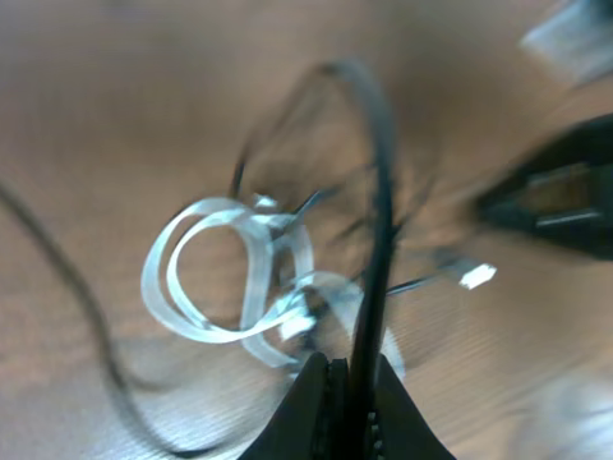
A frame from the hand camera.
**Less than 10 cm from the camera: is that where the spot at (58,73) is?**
no

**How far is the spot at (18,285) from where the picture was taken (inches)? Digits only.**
10.3

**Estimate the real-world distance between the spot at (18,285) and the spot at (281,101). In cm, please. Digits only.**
21.8

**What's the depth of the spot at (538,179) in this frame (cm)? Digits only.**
19.9

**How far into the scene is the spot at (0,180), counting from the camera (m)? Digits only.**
0.267

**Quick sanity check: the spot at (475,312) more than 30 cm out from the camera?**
yes

